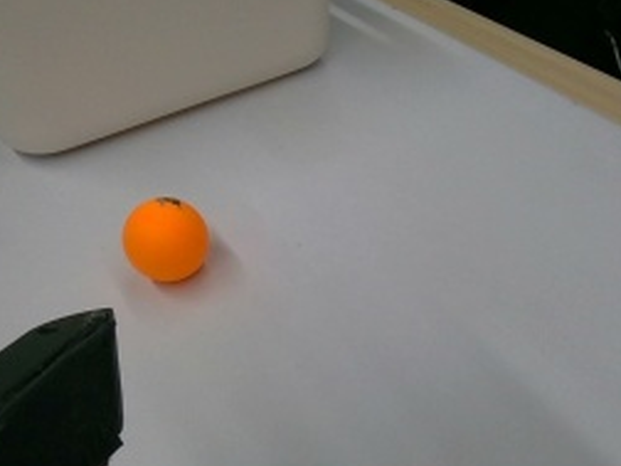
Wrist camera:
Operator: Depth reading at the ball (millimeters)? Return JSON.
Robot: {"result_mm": 242}
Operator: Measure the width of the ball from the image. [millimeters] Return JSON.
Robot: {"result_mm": 39}
